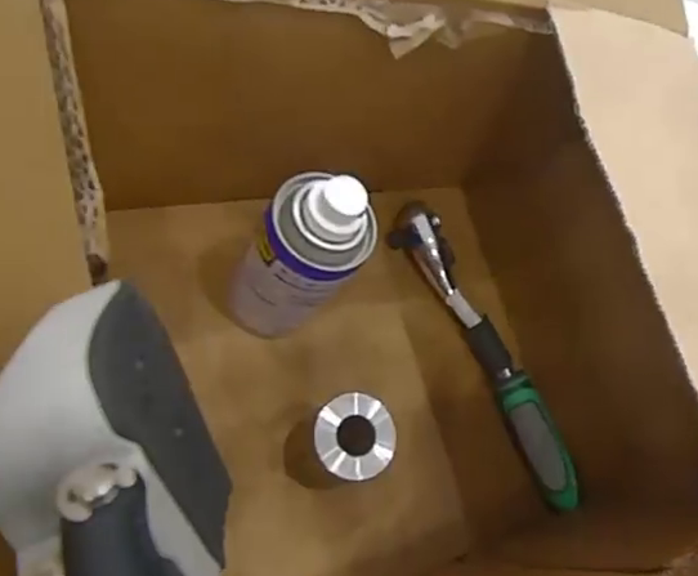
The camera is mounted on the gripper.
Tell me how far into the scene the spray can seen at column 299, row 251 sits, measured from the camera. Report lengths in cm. It's roughly 24.5 cm from the lens.
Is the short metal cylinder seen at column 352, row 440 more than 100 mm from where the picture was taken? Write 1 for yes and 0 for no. 1
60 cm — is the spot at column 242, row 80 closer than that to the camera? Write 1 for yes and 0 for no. 1
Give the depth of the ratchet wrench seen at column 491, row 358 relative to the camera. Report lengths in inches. Close to 13.8 in.
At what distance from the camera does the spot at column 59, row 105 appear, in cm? About 17.4 cm.
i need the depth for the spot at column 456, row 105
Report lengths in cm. I'd estimate 30.4 cm.
